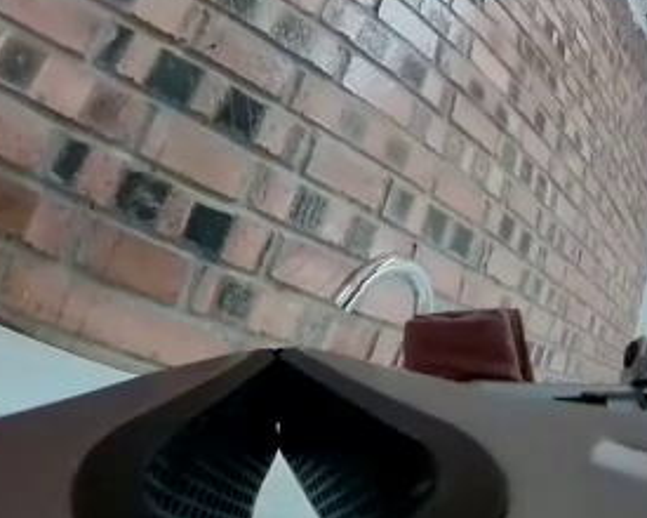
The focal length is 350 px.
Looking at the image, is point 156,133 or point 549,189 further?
point 549,189

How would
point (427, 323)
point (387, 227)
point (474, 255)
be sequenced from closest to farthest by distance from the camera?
point (427, 323)
point (387, 227)
point (474, 255)

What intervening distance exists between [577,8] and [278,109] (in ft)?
3.176

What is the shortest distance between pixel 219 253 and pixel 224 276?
2.6 centimetres

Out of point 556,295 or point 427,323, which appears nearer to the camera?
point 427,323

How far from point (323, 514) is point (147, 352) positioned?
0.962 ft

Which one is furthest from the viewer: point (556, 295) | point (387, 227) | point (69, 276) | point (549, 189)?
point (556, 295)

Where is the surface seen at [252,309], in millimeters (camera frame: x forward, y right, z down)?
(387, -76, 57)

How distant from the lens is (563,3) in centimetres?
67.6

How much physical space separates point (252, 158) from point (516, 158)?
0.495 meters

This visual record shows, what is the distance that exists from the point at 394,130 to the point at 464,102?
16.1 cm

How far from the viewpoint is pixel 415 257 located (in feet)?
1.638

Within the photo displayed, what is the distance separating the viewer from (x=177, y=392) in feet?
0.273

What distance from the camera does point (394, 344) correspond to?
1.658 ft

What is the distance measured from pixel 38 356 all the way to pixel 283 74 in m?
0.391

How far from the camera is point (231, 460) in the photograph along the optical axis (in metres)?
0.091

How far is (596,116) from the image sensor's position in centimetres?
79.1

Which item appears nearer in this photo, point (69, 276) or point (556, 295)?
point (69, 276)

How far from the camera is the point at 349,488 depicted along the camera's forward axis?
0.091m

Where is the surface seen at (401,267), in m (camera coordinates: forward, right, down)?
(0.364, 0.078, 0.009)

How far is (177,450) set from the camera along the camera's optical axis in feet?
0.224

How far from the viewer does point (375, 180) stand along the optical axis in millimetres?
442

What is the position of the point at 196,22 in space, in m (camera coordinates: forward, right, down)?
(0.295, -0.127, -0.241)
